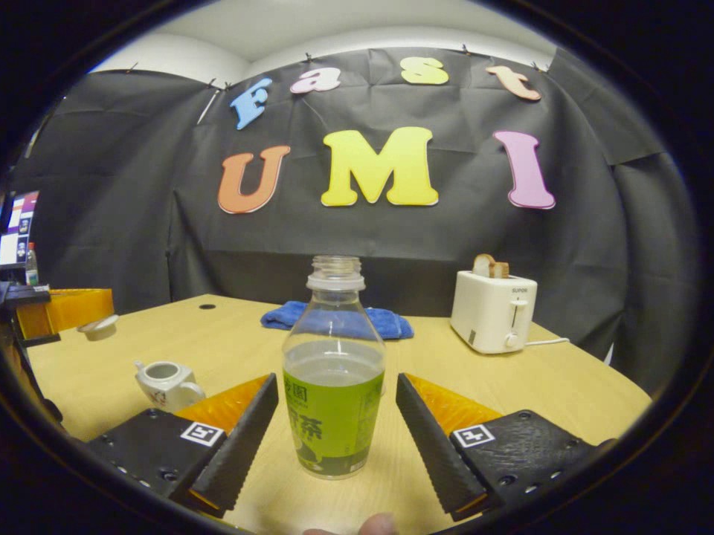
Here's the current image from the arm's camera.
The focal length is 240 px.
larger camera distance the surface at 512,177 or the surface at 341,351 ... The surface at 512,177.
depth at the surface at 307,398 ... 10 cm.
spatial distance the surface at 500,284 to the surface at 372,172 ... 54 cm.
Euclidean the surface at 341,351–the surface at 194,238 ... 107 cm.
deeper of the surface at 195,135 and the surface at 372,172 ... The surface at 195,135.
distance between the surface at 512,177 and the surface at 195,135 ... 154 cm.
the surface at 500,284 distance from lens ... 38 cm.
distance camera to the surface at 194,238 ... 87 cm.
